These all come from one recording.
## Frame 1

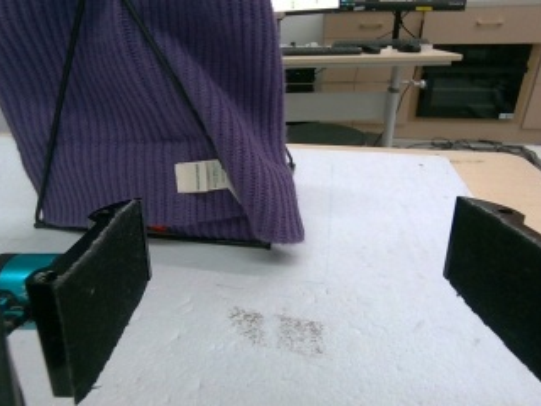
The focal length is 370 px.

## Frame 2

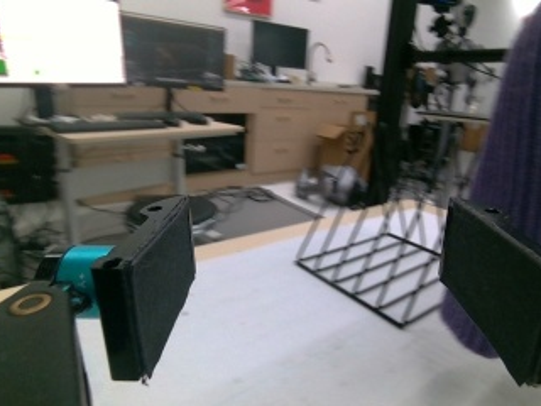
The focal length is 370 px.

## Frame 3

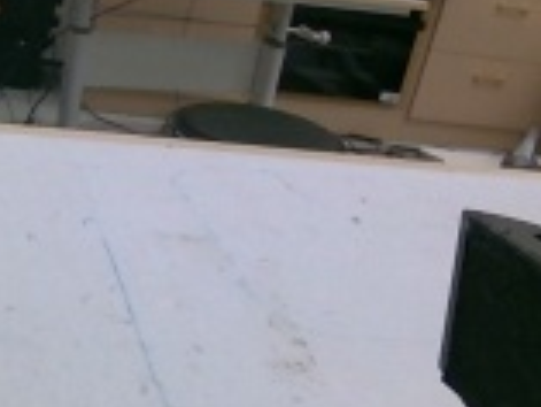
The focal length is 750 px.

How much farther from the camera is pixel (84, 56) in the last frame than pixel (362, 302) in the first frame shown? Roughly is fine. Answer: 167 cm.
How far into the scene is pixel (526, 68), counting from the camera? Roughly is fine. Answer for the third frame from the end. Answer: 233 cm.
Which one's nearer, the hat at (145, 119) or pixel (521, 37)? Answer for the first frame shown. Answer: The hat at (145, 119).
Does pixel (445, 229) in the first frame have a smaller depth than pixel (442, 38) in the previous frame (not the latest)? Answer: Yes.
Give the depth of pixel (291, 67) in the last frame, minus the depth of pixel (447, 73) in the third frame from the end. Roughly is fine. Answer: 56 cm.
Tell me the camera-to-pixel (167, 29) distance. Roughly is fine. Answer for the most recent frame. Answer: 251 cm.
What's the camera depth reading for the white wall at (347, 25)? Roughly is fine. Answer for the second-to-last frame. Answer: 395 cm.
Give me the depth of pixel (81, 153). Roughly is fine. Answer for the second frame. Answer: 224 cm.
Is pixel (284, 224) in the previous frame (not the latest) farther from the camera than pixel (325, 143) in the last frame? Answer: Yes.
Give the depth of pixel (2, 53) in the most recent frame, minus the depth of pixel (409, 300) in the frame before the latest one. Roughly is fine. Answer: 233 cm.
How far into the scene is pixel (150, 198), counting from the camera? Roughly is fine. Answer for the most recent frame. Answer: 38 cm.
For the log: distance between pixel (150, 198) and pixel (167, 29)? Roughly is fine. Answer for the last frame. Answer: 222 cm.
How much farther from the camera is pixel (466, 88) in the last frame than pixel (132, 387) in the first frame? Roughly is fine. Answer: 309 cm.
